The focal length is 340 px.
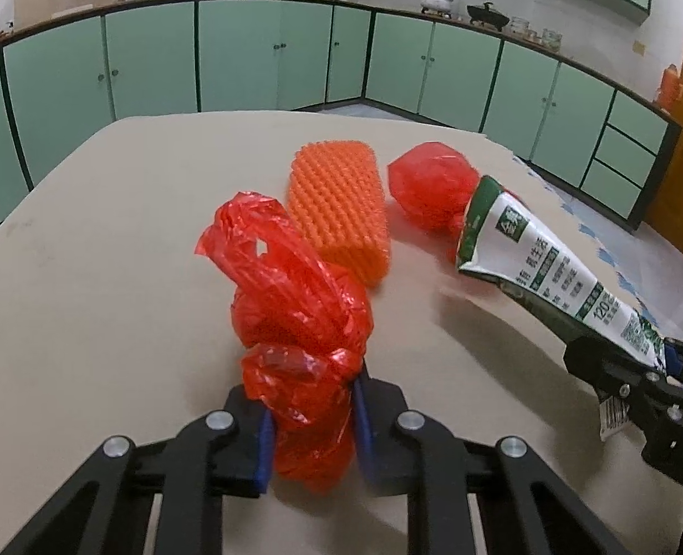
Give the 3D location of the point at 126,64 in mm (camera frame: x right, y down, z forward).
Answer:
(-860, -878, 983)

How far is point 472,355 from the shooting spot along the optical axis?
162 millimetres

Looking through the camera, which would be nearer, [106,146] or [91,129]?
[106,146]

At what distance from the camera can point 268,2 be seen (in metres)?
1.28

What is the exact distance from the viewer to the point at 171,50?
3.616 feet

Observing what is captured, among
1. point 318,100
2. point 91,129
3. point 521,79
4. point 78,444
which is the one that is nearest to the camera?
point 78,444

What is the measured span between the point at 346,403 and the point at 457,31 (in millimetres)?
2333

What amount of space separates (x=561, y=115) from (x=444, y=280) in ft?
6.74

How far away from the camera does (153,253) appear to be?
192mm

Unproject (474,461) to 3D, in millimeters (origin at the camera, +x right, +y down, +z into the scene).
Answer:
(32, 43, 68)

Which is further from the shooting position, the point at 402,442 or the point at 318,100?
the point at 318,100

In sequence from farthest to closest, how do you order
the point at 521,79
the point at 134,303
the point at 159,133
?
1. the point at 521,79
2. the point at 159,133
3. the point at 134,303

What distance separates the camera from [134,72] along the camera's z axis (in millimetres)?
1035

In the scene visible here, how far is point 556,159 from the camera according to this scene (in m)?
1.69

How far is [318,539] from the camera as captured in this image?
0.10m

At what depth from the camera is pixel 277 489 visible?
0.11 meters

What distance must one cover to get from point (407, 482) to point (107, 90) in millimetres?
1553

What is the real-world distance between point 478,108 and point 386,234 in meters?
2.15

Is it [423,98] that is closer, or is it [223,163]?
[223,163]

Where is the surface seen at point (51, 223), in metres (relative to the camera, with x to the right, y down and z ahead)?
(-0.238, -0.045, 0.203)

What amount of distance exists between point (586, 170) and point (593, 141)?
0.629 feet

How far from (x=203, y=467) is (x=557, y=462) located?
0.15 metres

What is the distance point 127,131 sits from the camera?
351mm
